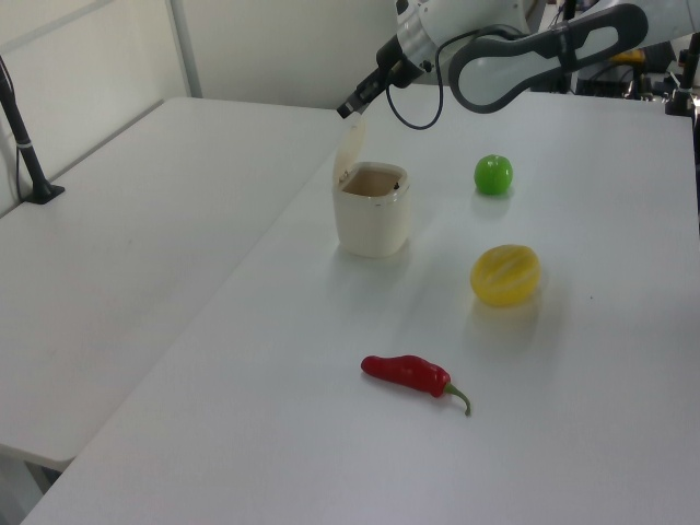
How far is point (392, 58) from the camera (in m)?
1.037
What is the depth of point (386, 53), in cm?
104.5
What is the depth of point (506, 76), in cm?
89.4
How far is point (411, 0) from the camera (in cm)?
104.1
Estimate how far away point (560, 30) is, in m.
0.856
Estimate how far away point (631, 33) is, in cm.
83.6
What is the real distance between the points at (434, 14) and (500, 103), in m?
0.172
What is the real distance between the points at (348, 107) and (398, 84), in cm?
11.4
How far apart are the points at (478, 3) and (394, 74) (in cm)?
17.4
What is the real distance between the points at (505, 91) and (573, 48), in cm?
10.0
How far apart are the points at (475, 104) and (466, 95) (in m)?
0.018
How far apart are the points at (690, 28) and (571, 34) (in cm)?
15.2
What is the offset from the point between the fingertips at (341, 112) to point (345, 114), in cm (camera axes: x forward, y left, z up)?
-1.7, -0.6, -0.8
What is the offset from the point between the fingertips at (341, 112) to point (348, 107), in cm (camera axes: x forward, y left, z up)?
-2.7, -1.2, 0.1
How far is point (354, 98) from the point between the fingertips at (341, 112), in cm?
8.5
